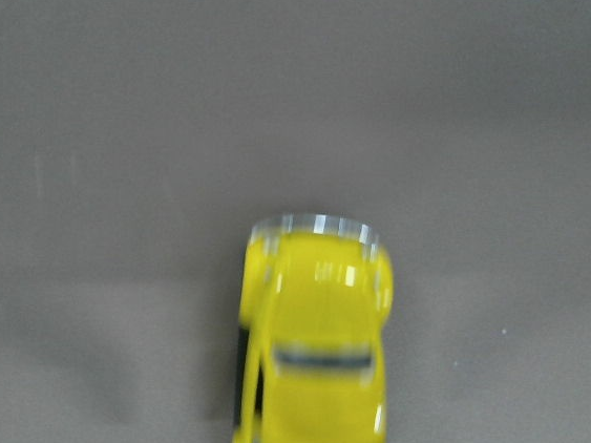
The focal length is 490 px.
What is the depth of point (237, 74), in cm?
17.5
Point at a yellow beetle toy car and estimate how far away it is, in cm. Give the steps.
Position in the image: (316, 292)
Edges: (239, 332), (380, 340)
Apparent size = sqrt((380 - 239)^2 + (340 - 332)^2) = 141 px
Real size ≈ 4.0 cm
Depth = focal length * real size / apparent size = 490 * 4.0 / 141 = 13.9 cm
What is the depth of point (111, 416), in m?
0.168
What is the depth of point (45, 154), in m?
0.168
